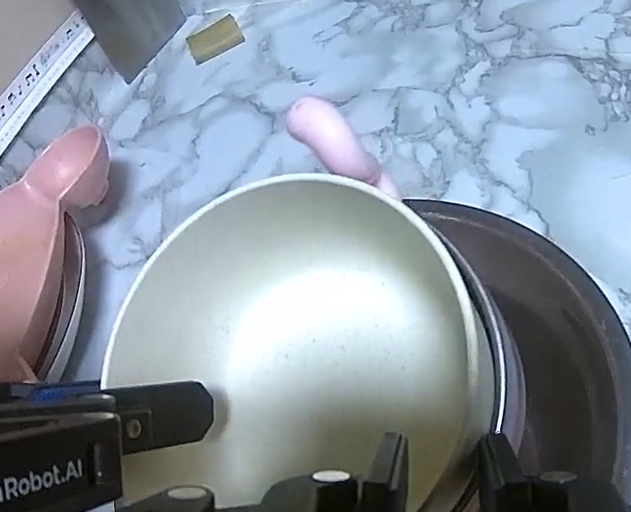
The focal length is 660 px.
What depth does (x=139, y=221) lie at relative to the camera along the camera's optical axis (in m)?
0.422

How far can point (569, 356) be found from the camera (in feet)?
0.676

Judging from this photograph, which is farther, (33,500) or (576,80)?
(576,80)

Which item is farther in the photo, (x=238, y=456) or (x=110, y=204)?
(x=110, y=204)

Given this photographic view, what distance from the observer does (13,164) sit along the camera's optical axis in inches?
18.16

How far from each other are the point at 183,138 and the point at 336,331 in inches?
12.06

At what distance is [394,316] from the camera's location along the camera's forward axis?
0.181 m

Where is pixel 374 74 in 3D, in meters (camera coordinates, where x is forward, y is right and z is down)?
(0.431, 0.036, -0.121)

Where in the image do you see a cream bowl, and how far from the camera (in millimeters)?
(296, 338), 196 millimeters

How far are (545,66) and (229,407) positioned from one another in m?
0.298

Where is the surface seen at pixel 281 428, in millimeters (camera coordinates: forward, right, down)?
(191, -11, 50)

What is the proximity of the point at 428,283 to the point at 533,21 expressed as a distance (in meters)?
0.317

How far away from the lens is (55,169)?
0.407m

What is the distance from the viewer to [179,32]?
0.579 metres

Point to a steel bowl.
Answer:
(501, 364)

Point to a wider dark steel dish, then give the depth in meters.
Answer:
(581, 329), 0.208 meters

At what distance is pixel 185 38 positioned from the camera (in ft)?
1.735

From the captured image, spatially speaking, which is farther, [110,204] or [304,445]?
[110,204]

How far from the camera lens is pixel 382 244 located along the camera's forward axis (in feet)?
0.586

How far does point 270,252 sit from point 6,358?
0.769 ft
